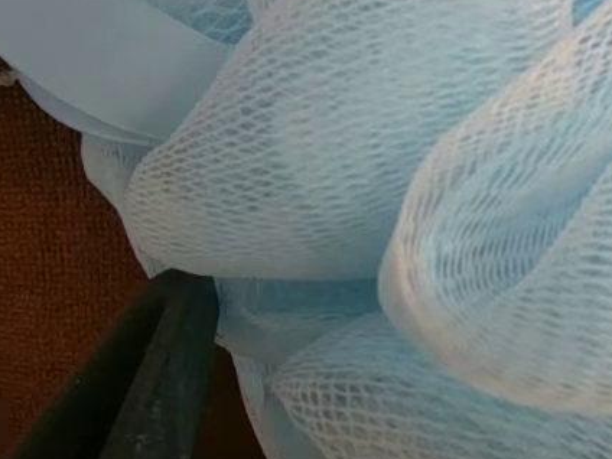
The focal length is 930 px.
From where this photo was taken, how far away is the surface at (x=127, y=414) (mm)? Approximately 93 millimeters
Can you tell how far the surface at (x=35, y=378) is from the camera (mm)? Approximately 182 millimeters
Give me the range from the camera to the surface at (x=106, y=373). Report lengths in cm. Approximately 9.9 centimeters
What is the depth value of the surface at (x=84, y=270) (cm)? Approximately 17.9 centimeters
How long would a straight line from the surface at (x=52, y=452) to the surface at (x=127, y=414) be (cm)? Approximately 0.8 centimeters
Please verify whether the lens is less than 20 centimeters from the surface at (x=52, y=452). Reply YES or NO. YES
